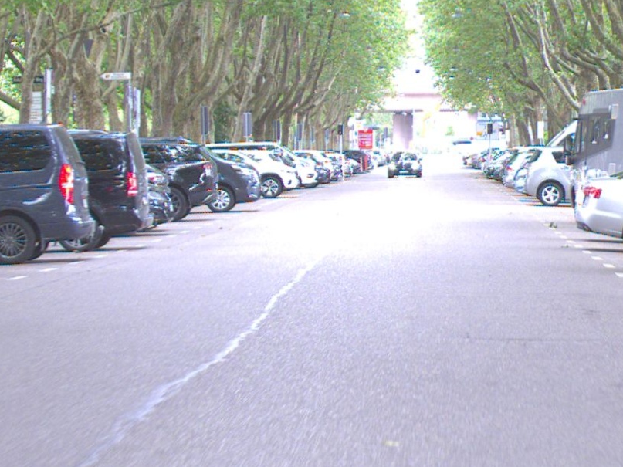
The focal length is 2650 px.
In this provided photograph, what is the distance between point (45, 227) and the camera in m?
36.5

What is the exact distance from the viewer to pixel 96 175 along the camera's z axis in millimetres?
36489

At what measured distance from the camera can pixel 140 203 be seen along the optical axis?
41.5m

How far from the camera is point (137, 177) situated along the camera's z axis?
41.4 meters

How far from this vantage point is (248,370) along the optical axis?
17236 millimetres

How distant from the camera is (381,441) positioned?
13331 mm

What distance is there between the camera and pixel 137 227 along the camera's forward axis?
1647 inches

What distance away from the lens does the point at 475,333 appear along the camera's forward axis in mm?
20386
